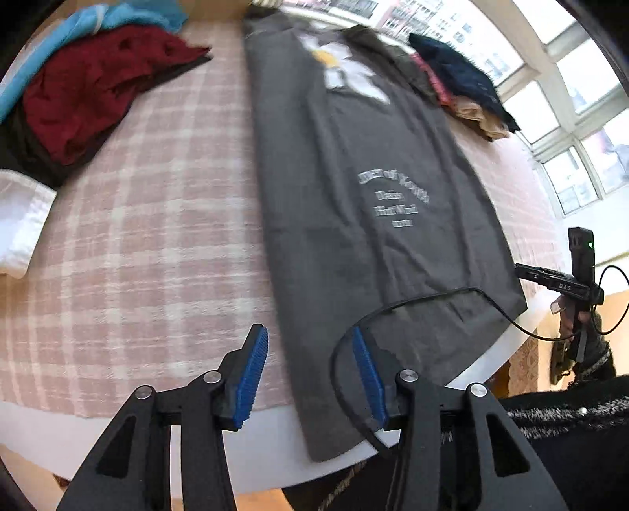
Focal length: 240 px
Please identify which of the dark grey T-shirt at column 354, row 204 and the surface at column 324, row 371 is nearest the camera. The surface at column 324, row 371, by the look of it.
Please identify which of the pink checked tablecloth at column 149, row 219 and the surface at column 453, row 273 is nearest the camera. The pink checked tablecloth at column 149, row 219, by the look of it.
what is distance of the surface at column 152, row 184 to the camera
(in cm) 13.8 centimetres from the camera.
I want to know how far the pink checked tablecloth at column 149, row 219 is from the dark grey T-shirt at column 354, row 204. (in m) The distance is about 0.158 metres.
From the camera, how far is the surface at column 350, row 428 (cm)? Close to 14.8 centimetres.
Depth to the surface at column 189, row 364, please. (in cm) Its depth is about 12.4 centimetres.
